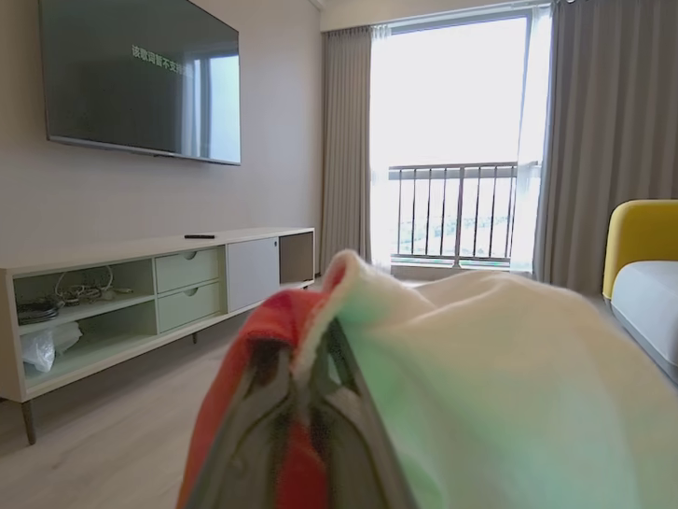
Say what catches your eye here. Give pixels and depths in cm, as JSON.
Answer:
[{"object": "low TV cabinet", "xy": [124, 289], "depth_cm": 158.6}]

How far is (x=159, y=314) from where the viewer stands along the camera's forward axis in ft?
5.319

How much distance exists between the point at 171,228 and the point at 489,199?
2.474 m

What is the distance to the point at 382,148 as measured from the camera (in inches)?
149.16

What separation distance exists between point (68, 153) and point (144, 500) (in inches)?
47.91

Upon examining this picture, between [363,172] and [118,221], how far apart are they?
2235mm

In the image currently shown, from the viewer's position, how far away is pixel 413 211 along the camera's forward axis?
3.870 meters

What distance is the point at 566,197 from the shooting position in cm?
333.4

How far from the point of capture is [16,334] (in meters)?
1.113

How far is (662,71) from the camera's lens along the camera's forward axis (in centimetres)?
307.5

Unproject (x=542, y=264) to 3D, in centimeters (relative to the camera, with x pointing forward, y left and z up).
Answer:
(341.8, -143.1, -7.7)

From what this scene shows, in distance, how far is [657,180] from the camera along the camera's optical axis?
313.8cm

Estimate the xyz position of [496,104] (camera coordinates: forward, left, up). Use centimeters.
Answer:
(355.7, -116.7, 111.4)

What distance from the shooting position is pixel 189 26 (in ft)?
6.820

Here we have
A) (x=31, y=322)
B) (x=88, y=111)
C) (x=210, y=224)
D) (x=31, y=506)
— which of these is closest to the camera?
(x=31, y=506)

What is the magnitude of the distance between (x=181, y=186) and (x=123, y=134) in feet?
1.632

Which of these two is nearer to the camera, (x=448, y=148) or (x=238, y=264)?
(x=238, y=264)

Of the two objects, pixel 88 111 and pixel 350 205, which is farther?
pixel 350 205
